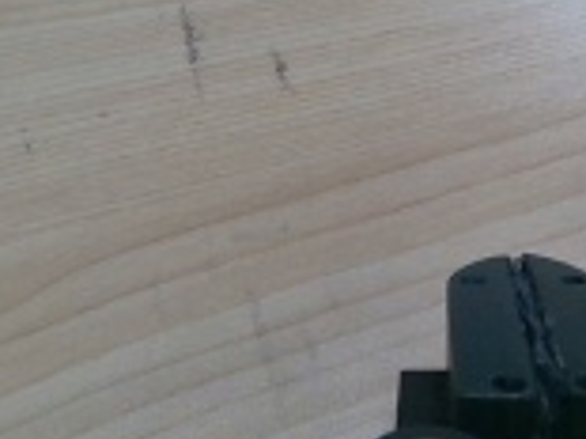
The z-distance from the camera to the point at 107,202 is 8in.
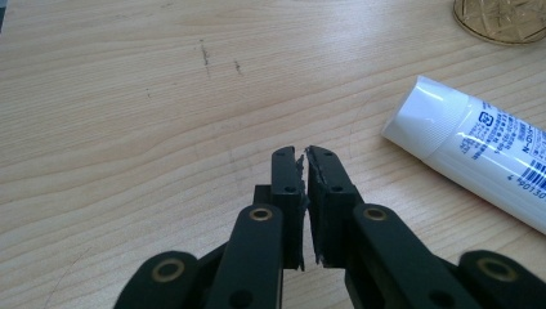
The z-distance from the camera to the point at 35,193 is 6in.
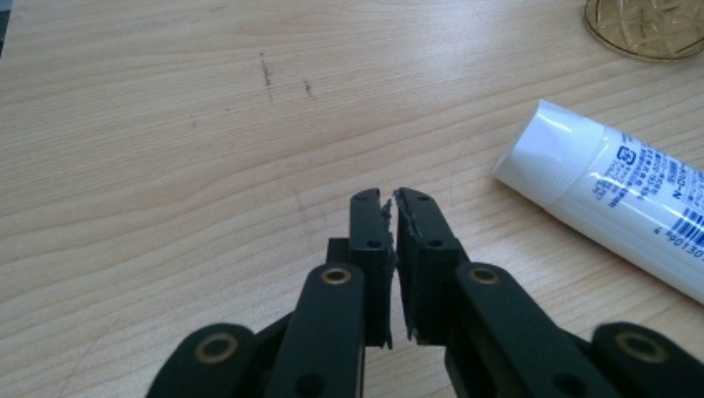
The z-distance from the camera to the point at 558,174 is 5in.
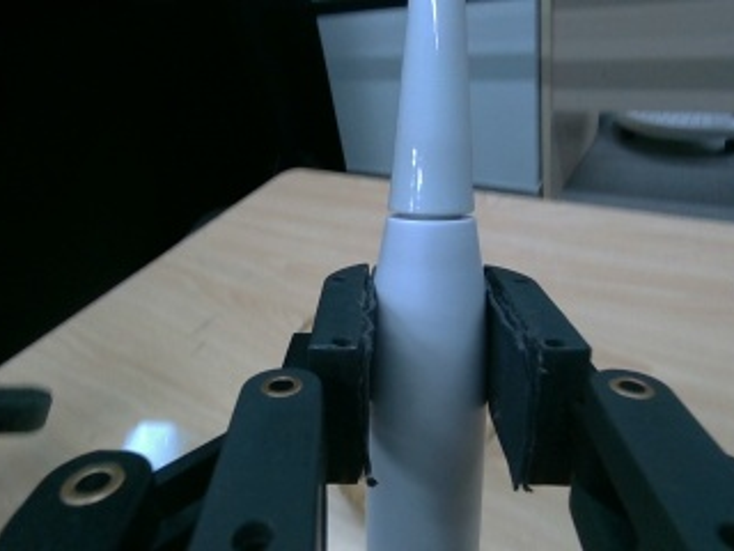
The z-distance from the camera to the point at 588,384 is 3in.
